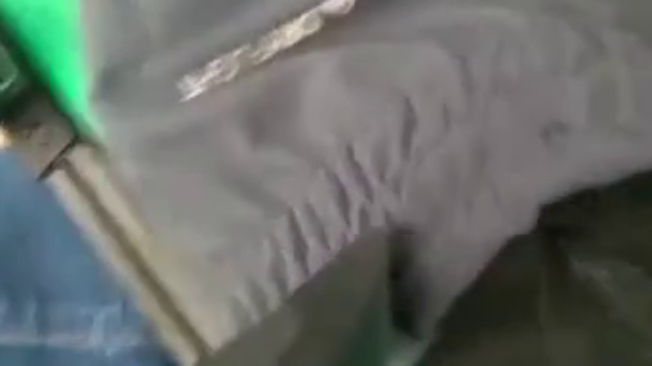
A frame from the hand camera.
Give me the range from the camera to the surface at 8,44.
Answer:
0.224 meters
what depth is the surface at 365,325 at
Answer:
0.069 meters
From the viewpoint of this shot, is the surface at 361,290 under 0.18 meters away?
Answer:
Yes
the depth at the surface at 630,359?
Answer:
0.069 meters
